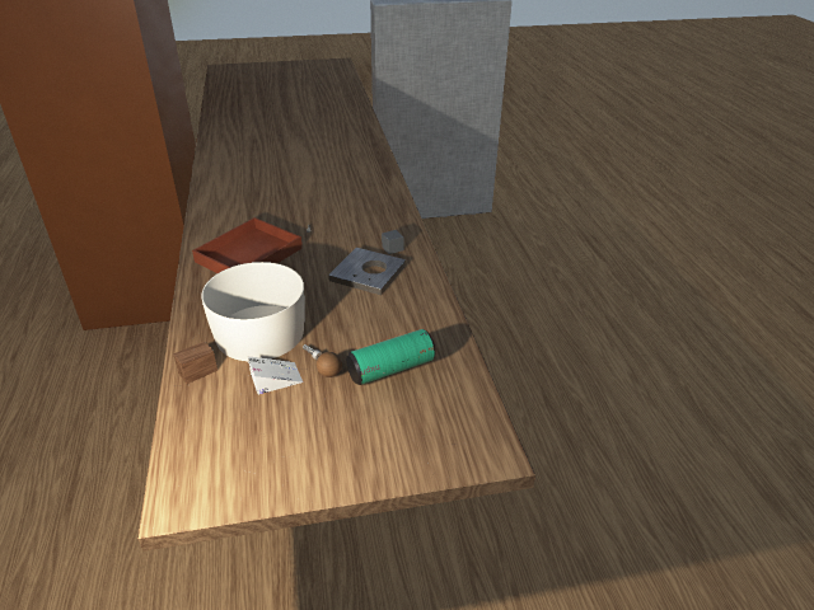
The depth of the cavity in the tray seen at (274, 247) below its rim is 0.9 inches.
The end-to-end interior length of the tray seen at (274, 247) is 6.2 inches.
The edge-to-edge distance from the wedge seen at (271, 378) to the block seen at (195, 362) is 2.1 inches.
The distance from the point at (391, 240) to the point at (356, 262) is 3.4 inches.
